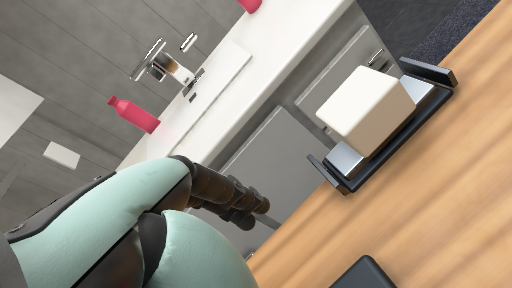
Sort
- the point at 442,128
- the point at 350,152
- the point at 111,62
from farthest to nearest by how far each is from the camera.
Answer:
the point at 111,62
the point at 350,152
the point at 442,128

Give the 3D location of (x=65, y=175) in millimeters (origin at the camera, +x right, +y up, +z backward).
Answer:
(-1497, -248, -2307)

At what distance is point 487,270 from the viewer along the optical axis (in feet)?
1.038

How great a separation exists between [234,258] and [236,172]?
831mm

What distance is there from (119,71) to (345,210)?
273.2 centimetres

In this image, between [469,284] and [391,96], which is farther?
[391,96]

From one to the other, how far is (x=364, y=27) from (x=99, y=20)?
241.2 centimetres

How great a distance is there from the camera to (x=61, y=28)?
241.1cm

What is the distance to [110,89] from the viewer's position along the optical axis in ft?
8.986

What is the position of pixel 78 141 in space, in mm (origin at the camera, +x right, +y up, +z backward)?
(-1688, 24, -2793)

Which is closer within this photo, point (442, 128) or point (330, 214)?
point (442, 128)

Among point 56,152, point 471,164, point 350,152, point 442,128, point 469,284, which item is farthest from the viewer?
point 56,152

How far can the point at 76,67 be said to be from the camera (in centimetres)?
257.1

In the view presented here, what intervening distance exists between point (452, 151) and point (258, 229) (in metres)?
0.757

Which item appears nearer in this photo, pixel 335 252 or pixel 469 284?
pixel 469 284

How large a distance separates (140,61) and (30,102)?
97.0cm

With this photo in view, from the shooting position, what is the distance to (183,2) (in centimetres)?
260.3

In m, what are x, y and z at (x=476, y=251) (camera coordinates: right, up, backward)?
(0.249, -0.121, -0.331)

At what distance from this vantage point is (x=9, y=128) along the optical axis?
1.321m

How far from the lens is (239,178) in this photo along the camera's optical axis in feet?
3.026

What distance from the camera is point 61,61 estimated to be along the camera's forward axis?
2515 mm

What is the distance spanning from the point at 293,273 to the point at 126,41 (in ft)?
8.806

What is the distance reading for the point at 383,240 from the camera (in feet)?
1.344
